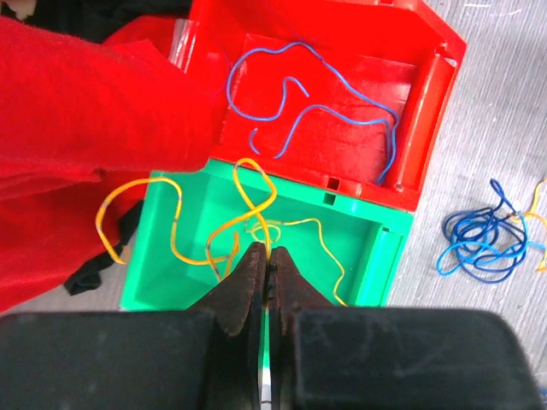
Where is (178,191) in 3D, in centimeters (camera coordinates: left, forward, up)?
(7.2, 28.1, 1.0)

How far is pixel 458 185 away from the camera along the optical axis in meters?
0.280

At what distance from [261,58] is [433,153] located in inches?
6.22

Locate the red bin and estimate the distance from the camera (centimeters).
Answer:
[440,86], 24.7 centimeters

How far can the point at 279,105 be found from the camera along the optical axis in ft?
1.000

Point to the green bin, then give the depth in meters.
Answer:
(393,248), 0.257 meters

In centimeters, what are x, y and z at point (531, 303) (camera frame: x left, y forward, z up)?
(-19.0, 27.0, -7.3)

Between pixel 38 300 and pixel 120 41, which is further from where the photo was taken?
pixel 38 300

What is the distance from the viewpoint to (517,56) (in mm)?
267

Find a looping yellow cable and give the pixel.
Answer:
[252, 192]

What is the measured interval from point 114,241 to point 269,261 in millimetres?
239

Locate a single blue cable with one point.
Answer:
(318, 107)

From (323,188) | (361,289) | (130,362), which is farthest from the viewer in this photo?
(361,289)

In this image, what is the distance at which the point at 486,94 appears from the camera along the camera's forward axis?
27.3 centimetres

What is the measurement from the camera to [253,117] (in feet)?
0.996

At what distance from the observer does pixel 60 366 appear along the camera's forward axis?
31 mm

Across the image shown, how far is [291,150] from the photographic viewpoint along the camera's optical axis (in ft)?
0.998

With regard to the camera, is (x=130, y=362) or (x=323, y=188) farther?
(x=323, y=188)

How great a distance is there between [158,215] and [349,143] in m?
0.156

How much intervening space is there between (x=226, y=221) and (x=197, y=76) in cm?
12.4

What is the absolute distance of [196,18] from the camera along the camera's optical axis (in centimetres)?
24.2
